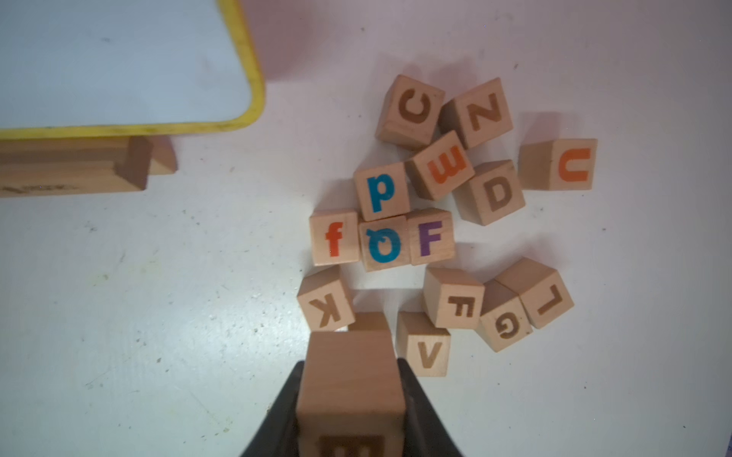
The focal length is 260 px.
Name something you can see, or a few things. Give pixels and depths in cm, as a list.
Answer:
- wooden block (350, 389): 7.5 cm

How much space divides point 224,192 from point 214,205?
1.1 centimetres

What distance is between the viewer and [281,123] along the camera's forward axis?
17.4 cm

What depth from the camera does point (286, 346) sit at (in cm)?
19.9

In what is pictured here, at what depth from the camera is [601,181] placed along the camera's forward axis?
195mm

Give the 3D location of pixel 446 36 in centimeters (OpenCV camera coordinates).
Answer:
(6.2, -12.0, 17.2)

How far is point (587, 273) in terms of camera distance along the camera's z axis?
206 millimetres

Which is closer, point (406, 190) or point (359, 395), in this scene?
point (359, 395)

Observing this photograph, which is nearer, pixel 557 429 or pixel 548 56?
pixel 548 56

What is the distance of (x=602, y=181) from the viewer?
19.5 cm

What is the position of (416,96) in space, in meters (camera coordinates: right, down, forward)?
(0.035, -0.071, 0.149)

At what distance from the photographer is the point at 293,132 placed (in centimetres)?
17.5

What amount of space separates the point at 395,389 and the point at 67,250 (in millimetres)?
236

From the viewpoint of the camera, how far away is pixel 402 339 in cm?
18.4

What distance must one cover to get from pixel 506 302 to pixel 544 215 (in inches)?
2.95

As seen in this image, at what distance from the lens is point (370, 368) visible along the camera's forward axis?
8.2 cm

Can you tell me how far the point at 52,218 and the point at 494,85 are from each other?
11.69 inches

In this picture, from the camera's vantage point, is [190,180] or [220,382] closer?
[190,180]
